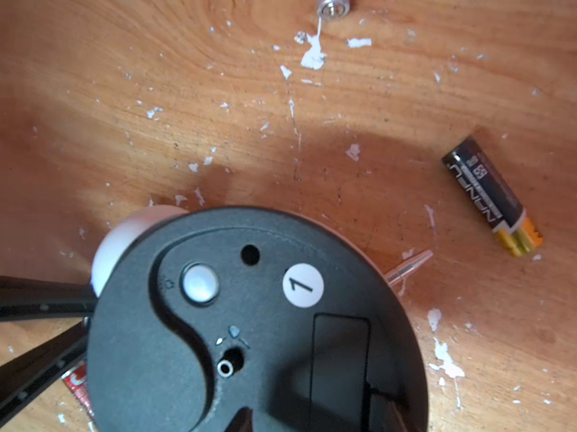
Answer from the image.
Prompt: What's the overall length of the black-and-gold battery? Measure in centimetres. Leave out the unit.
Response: 4.8

